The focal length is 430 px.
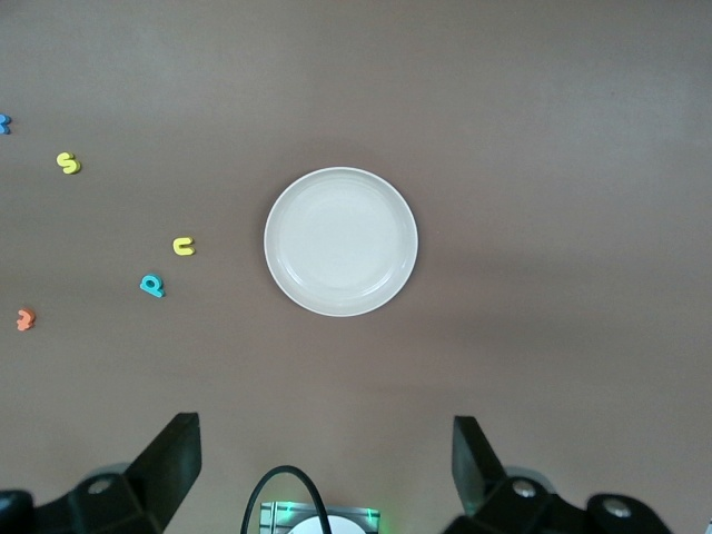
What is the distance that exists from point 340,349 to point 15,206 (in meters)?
0.473

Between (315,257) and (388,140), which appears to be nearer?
(388,140)

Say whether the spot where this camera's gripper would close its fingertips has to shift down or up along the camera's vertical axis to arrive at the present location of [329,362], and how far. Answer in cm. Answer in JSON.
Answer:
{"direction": "down", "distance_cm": 7.6}

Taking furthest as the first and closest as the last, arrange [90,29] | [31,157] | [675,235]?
[675,235]
[31,157]
[90,29]

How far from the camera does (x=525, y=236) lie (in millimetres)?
584

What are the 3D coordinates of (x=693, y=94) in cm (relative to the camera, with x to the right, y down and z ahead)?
(42.4, -22.1, 54.0)

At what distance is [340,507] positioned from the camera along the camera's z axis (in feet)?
2.288

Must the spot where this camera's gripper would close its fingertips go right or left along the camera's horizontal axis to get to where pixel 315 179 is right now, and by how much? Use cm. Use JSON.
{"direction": "left", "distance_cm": 4.4}

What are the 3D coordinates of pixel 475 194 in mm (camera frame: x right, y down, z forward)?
(154, -99, 568)

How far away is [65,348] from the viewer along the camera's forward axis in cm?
61.5

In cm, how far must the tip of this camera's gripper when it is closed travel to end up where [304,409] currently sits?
51.3

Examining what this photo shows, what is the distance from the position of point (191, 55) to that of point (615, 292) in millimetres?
644

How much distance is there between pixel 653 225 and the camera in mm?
584

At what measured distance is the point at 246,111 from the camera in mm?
533

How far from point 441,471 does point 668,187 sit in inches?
20.78

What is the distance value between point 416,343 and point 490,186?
0.788 ft

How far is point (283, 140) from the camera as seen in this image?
54.4 cm

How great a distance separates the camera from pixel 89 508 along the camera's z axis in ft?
0.322

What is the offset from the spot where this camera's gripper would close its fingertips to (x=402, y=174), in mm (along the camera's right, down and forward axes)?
(67, -183, 395)

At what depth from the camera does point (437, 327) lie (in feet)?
2.021

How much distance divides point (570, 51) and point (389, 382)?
0.497 meters

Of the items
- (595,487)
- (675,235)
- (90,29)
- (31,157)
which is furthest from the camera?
(595,487)

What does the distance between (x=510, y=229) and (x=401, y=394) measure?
11.25 inches

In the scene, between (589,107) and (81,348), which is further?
(81,348)

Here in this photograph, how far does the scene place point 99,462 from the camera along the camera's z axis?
0.666 meters

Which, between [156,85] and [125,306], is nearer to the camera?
[156,85]

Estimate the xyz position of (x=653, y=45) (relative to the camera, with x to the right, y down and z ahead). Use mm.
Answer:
(362, -275, 524)
